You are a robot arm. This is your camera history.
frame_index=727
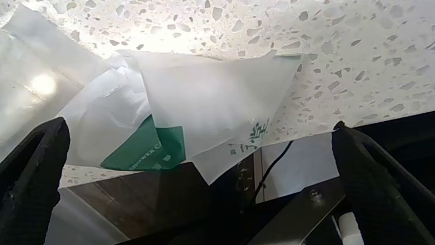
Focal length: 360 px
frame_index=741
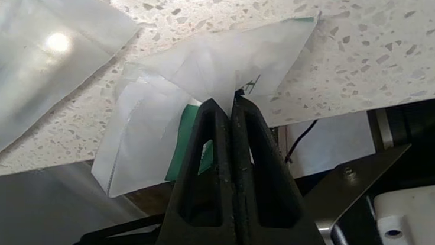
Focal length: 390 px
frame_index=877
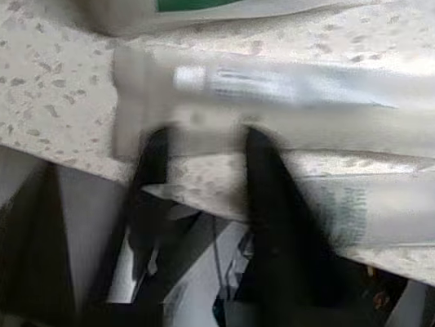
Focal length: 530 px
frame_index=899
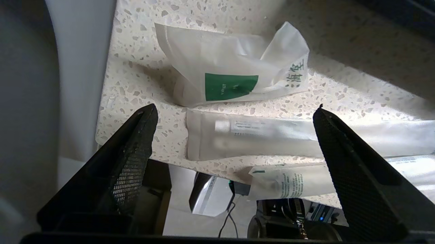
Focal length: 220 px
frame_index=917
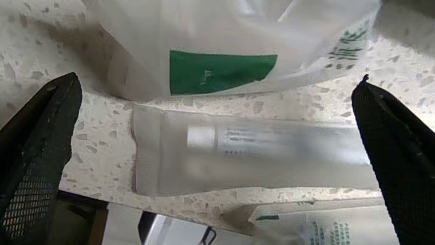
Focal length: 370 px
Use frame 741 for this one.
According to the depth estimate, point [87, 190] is 73.5 centimetres from the camera.
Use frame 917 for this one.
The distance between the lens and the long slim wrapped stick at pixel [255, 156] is 14.6 centimetres.
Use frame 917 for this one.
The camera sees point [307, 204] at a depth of 16.8 centimetres.
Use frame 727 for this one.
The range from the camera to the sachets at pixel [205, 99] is 12.6 centimetres.
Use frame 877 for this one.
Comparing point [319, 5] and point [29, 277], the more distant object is point [29, 277].
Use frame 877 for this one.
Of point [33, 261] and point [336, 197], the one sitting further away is point [33, 261].
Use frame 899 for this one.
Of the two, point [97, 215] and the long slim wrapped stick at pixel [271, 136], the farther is the long slim wrapped stick at pixel [271, 136].
